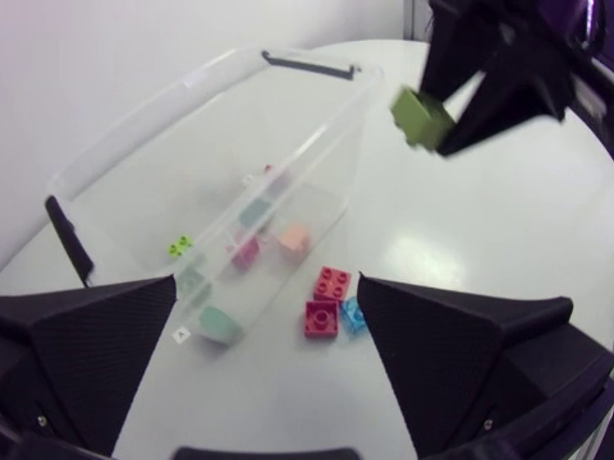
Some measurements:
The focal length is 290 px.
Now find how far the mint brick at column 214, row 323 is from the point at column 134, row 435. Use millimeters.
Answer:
approximately 174 millimeters
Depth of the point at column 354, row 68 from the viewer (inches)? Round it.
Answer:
approximately 10 inches
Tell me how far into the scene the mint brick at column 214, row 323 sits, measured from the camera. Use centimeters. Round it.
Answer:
approximately 21 centimeters
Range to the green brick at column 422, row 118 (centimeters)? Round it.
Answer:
approximately 14 centimeters
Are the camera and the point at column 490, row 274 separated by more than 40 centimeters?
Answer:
no
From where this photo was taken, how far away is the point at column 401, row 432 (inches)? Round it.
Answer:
approximately 8 inches
